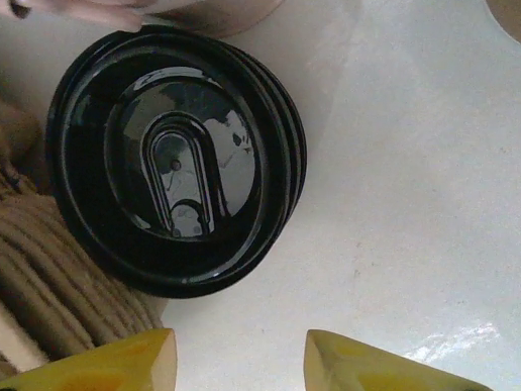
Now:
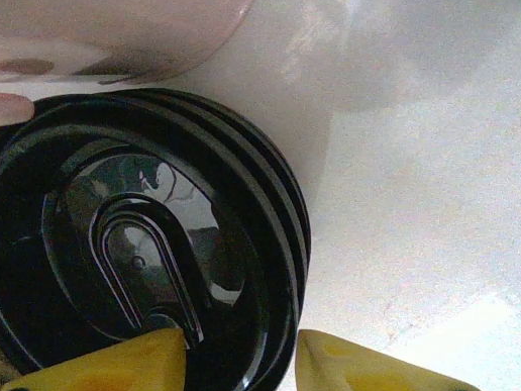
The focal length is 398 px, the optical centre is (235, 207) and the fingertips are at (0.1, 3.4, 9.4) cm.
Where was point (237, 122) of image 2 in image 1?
[274, 79]
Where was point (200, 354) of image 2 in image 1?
[201, 241]
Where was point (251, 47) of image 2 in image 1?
[287, 28]
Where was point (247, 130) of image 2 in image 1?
[280, 87]
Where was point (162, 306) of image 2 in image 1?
[186, 200]
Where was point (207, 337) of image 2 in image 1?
[215, 230]
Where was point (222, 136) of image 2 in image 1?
[266, 86]
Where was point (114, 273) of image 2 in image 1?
[154, 168]
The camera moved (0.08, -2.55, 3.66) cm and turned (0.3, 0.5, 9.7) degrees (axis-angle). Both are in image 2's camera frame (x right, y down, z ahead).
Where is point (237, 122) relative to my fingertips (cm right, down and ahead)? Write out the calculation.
Same point in image 1: (274, 79)
Lens distortion: small
Without the rotation = (274, 79) rotated by (-0.3, -0.5, -9.7) degrees = (249, 77)
Shift in y = 77 − 122 = -45 px
Pixels from centre = 77 − 207 = -130 px
Depth = (focal length × move down − pixels from centre × move ahead) ÷ shift = (398 × (-2.55) − (-130) × 3.66) ÷ (-45) = (-1014.9 − (-475.8)) ÷ (-45) = -539.1 ÷ (-45) = 12.0 cm
Right of the camera = (x − centre x) × depth ÷ focal length = (237 − 235) × 12.0 ÷ 398 = 0.1 cm
Down from the camera = (y − centre y) × depth ÷ focal length = (122 − 207) × 12.0 ÷ 398 = -2.6 cm
Offset = (right, down, depth) − fingertips = (0.1, -2.6, 12.0) − (0.1, 3.4, 9.4) = (0.0, -6.0, 2.6) cm
Between the fingers? no
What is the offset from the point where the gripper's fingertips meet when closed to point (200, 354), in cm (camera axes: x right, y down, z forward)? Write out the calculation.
Same point in image 1: (201, 241)
Lens distortion: small
Without the rotation = (201, 241) rotated by (-0.3, -0.5, -9.7) degrees = (204, 249)
Shift in y = 249 − 354 = -105 px
Pixels from centre = 249 − 207 = 42 px
Depth = (focal length × move down − pixels from centre × move ahead) ÷ shift = (398 × (-2.55) − 42 × 3.66) ÷ (-105) = (-1014.9 − 153.72) ÷ (-105) = -1168.62 ÷ (-105) = 11.1 cm
Right of the camera = (x − centre x) × depth ÷ focal length = (200 − 235) × 11.1 ÷ 398 = -1.0 cm
Down from the camera = (y − centre y) × depth ÷ focal length = (354 − 207) × 11.1 ÷ 398 = 4.1 cm
Offset = (right, down, depth) − fingertips = (-1.0, 4.1, 11.1) − (0.1, 3.4, 9.4) = (-1.1, 0.7, 1.7) cm
Between the fingers? maybe
